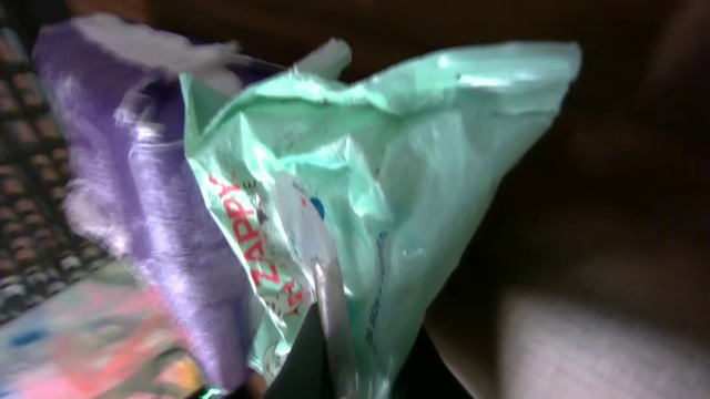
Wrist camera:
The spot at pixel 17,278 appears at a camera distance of 376 millimeters.
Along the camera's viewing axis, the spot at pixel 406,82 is 78 millimeters out.
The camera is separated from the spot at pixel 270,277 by 99 millimeters.
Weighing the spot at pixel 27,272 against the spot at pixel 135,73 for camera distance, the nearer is the spot at pixel 135,73.
